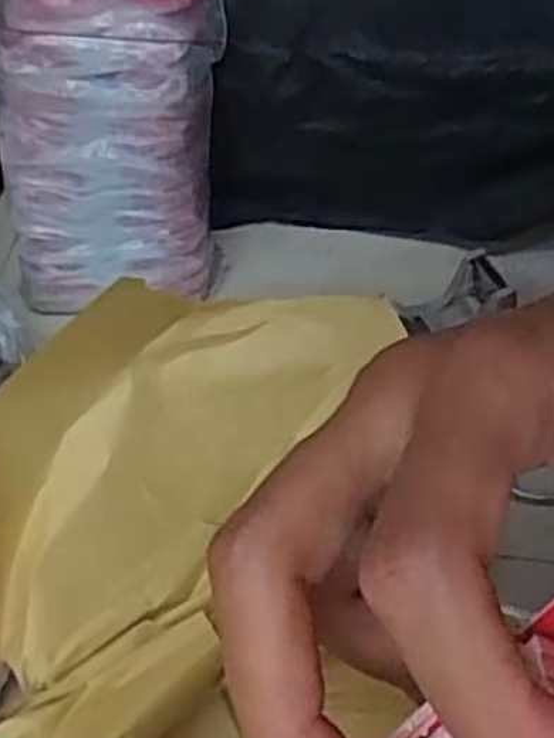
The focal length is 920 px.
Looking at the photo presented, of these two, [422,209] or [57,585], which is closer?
[57,585]

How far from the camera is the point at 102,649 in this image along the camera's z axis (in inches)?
17.53

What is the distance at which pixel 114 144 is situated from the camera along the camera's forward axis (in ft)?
1.996

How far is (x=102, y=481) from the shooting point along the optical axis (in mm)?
450

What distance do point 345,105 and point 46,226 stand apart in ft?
0.745

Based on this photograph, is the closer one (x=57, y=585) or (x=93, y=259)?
(x=57, y=585)

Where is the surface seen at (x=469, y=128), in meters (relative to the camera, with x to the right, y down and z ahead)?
(0.136, -0.170, 0.640)

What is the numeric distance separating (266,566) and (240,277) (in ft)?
1.969

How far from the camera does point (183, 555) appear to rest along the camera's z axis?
1.523 ft

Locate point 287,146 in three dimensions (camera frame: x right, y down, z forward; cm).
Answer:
(0.8, -16.5, 68.3)

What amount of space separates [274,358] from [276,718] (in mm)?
339

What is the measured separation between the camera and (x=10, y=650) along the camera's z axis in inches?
17.11

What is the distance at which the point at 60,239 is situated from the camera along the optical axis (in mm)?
657

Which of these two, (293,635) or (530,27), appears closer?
(293,635)

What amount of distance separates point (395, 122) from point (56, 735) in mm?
450

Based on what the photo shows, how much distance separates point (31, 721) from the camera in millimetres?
415

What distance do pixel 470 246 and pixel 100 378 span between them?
1.236 feet

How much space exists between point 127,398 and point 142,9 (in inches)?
10.08

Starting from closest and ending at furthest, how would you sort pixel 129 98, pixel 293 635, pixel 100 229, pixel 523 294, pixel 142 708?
pixel 293 635
pixel 142 708
pixel 129 98
pixel 100 229
pixel 523 294

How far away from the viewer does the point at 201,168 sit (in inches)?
25.06

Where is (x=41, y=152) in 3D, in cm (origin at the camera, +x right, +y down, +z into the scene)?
(-15.5, -14.4, 61.9)

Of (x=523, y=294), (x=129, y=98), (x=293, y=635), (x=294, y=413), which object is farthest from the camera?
(x=523, y=294)

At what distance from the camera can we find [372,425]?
151 millimetres
